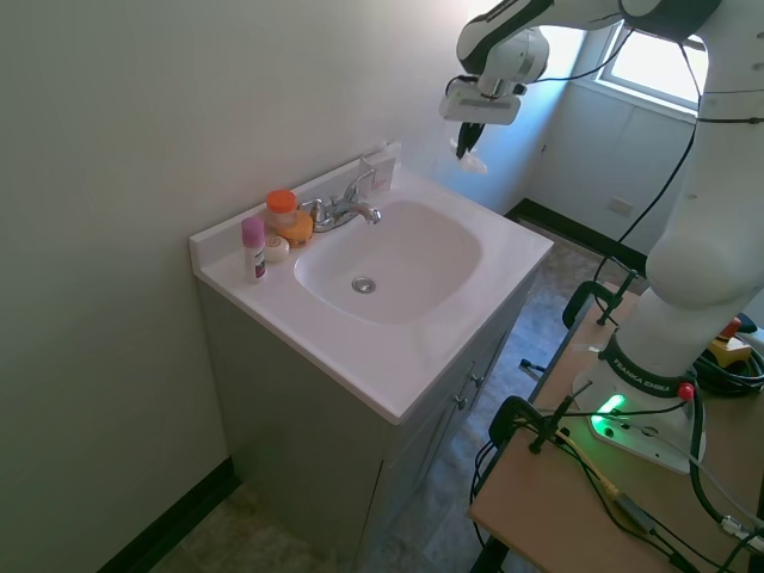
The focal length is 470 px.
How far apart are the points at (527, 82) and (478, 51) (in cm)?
13.9
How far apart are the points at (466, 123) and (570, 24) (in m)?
0.371
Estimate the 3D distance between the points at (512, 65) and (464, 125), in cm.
22.3
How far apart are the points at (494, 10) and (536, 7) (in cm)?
10.6
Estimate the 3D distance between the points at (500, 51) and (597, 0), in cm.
21.4
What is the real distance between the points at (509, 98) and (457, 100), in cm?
12.5
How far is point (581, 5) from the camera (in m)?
0.692
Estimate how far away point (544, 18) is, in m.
0.737
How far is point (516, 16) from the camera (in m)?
0.761
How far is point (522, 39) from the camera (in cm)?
87.2
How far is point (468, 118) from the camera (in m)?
1.071
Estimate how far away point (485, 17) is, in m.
0.834
